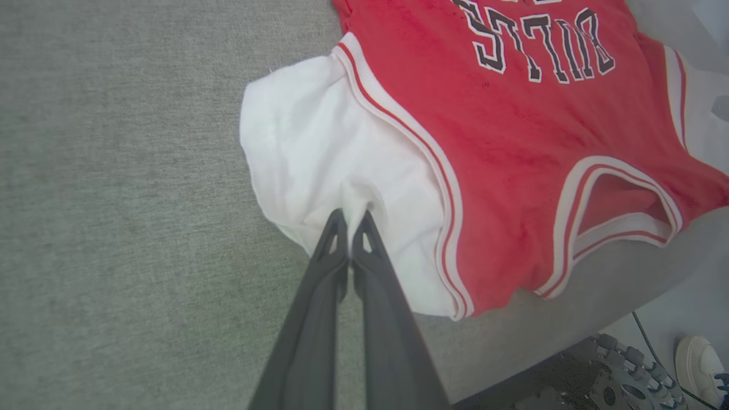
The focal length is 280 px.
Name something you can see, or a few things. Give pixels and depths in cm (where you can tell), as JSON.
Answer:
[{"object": "sleeve", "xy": [319, 147], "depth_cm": 14.1}, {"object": "white shoe", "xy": [701, 359]}]

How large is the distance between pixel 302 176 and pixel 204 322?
0.078 m

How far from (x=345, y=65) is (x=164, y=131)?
9.8cm

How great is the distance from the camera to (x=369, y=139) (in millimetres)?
152

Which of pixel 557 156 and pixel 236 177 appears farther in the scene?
pixel 557 156

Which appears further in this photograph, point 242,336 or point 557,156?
point 557,156

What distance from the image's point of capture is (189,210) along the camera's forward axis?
126 mm

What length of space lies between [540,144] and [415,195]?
105 millimetres

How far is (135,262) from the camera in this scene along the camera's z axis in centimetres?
11.7

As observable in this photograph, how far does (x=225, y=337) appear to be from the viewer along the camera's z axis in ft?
0.401

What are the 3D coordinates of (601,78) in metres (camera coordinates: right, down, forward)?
(0.202, -0.100, 0.228)

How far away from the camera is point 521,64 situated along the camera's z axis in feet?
0.662

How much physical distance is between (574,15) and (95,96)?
0.358 metres

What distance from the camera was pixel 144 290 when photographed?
0.381 feet

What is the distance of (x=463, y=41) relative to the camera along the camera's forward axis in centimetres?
18.9

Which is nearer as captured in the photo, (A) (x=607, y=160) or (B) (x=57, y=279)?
(B) (x=57, y=279)

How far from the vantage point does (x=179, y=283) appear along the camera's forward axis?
12.0cm

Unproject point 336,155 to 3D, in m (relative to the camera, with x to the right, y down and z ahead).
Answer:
(-0.013, -0.021, 0.143)
